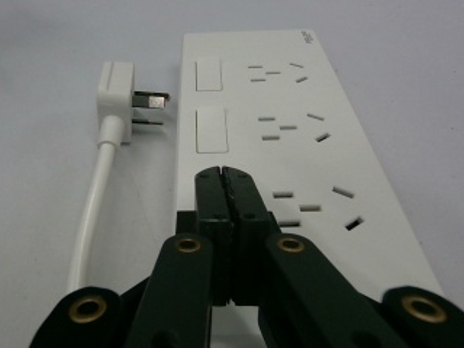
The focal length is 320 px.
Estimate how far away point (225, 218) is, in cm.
7.8
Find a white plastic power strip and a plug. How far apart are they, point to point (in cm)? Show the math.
White plastic power strip: pixel (270, 125), depth ≈ 14.5 cm
Plug: pixel (118, 97), depth ≈ 15.2 cm
Offset in the image plane ≈ 7.3 cm
Depth offset = 15.2 - 14.5 = 0.7 cm
Distance = √(offset in the image plane² + depth offset²) = √(7.3² + 0.7²) = 7.3 cm
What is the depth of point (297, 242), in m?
0.073
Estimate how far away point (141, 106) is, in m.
0.165
